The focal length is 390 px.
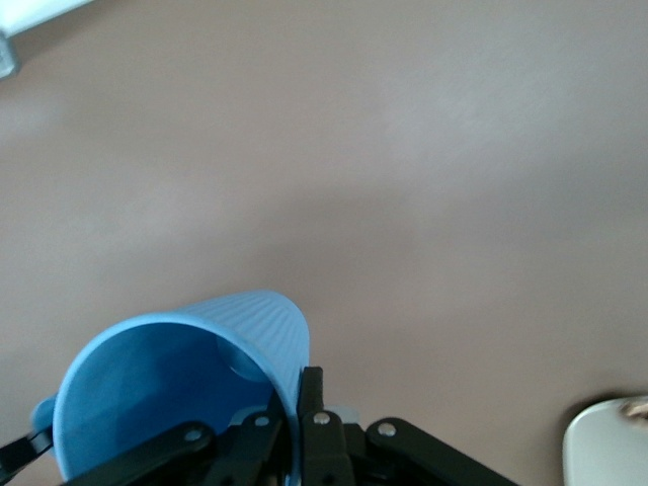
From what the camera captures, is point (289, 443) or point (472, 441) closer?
point (289, 443)

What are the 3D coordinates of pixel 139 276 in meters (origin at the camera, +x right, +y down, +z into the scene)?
(-0.244, 0.042, 0.507)

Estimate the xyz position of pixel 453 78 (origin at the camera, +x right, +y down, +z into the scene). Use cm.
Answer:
(13.3, -17.5, 40.9)

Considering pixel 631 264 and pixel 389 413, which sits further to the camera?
pixel 389 413

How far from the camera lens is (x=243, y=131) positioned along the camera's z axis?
0.450 meters

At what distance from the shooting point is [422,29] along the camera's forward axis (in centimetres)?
40.3

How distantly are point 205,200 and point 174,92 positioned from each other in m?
0.129

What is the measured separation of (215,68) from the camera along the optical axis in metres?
0.440

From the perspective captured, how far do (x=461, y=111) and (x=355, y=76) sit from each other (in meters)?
0.119

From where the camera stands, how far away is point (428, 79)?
1.354 ft

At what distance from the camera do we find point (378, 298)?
18.51 inches

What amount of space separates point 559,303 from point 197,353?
16.13 inches

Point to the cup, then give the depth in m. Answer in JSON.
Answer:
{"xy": [192, 376], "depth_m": 0.194}

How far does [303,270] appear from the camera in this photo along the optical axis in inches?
18.73

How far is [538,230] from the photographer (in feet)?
1.408

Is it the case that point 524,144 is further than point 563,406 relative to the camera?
No

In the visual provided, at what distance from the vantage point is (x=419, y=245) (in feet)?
1.477

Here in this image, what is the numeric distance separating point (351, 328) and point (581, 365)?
271 mm
